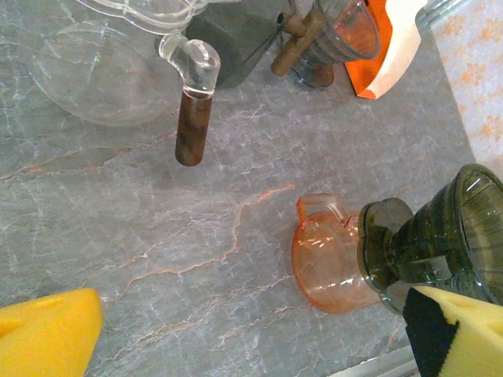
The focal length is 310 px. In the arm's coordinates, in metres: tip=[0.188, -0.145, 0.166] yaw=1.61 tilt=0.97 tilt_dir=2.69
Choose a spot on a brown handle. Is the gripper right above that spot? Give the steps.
Brown handle: pixel (194, 109)
Going straight down, the gripper lands at: (126, 305)
Offset right in the image ≈ 0.009 m
Offset up in the image ≈ 0.121 m
Image right, in the arm's axes = (cos(yaw), sin(yaw)) = (cos(1.61), sin(1.61)) = (-0.039, 0.999)
Image up, in the arm's axes = (-sin(yaw), cos(yaw)) = (-0.999, -0.039)
Move = offset right × image right + offset up × image up = 0.009 × (-0.039, 0.999) + 0.121 × (-0.999, -0.039) = (-0.121, 0.004) m
Target = tip + move = (0.188, -0.145) + (-0.121, 0.004) = (0.067, -0.141) m
Distance to move = √((-0.121)² + 0.004²) = 0.121 m
Lined up (within 0.02 m)? 0.121 ≥ 0.02, so no
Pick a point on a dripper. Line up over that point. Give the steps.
Dripper: pixel (446, 247)
Going straight down, the gripper lands at: (126, 305)
Offset right in the image ≈ 0.141 m
Offset up in the image ≈ 0.031 m
Image right, in the arm's axes = (cos(yaw), sin(yaw)) = (cos(1.61), sin(1.61)) = (-0.039, 0.999)
Image up, in the arm's axes = (-sin(yaw), cos(yaw)) = (-0.999, -0.039)
Move = offset right × image right + offset up × image up = 0.141 × (-0.039, 0.999) + 0.031 × (-0.999, -0.039) = (-0.036, 0.140) m
Target = tip + move = (0.188, -0.145) + (-0.036, 0.140) = (0.152, -0.005) m
Distance to move = √((-0.036)² + 0.140²) = 0.145 m
Lined up before the move (within 0.02 m)? 0.145 ≥ 0.02, so no
